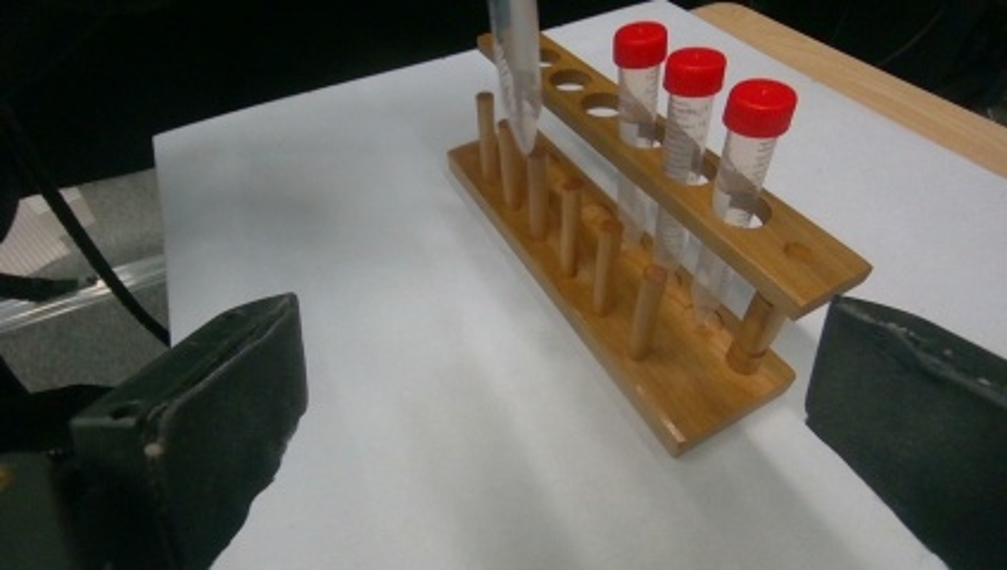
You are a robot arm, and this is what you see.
Input: Please tell me whether the wooden tube rack or the red cap at column 761, row 108 is farther from the camera. Reply in plain English.
Output: The wooden tube rack is more distant.
